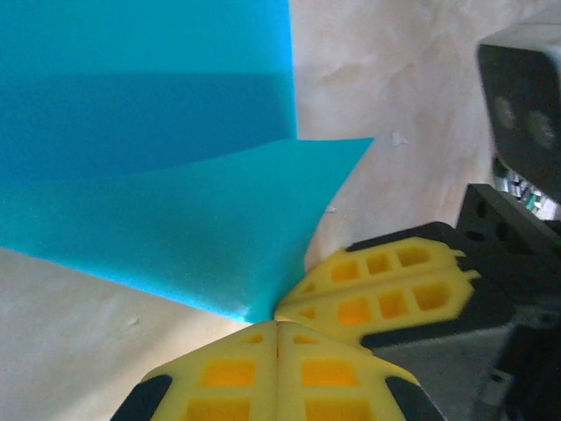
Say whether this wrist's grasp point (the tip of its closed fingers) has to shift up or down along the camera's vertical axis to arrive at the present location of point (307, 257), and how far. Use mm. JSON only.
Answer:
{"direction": "up", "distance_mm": 18}

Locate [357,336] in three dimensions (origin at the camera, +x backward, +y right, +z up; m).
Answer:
(-0.097, 0.023, -0.035)

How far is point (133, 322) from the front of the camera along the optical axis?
0.291 feet

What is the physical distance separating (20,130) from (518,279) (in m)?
0.122

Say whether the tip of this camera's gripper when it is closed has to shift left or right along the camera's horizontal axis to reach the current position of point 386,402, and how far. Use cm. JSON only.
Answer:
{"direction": "right", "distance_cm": 1.7}

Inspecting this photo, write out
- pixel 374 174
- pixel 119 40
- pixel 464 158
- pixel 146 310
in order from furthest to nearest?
pixel 464 158
pixel 374 174
pixel 146 310
pixel 119 40

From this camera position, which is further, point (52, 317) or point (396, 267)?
point (396, 267)

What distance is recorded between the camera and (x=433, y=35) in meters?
0.148

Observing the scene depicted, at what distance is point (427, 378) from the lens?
0.307 feet

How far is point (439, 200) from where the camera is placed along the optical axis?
0.651 ft

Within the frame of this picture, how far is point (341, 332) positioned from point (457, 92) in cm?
14.5

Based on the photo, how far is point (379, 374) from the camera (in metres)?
0.064

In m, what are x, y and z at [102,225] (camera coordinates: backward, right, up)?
(-0.077, -0.039, -0.003)

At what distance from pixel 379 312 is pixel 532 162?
5.9 centimetres

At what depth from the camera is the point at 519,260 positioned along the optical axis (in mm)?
100

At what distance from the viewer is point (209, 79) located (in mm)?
84

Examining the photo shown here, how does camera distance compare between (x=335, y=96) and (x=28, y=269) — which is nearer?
(x=28, y=269)

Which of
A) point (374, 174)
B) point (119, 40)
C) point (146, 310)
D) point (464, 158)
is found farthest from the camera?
point (464, 158)

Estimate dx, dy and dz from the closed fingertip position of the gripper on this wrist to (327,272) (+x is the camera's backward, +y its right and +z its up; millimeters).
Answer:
(-33, 19, 13)

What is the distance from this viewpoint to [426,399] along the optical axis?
0.188 feet

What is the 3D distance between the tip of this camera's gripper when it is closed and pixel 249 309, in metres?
0.024

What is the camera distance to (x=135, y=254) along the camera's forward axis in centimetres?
8.4

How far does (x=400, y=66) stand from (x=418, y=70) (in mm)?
15

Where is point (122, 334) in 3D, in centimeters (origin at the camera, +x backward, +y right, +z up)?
(-8.8, -3.9, -3.1)

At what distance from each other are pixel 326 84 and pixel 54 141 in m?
0.081
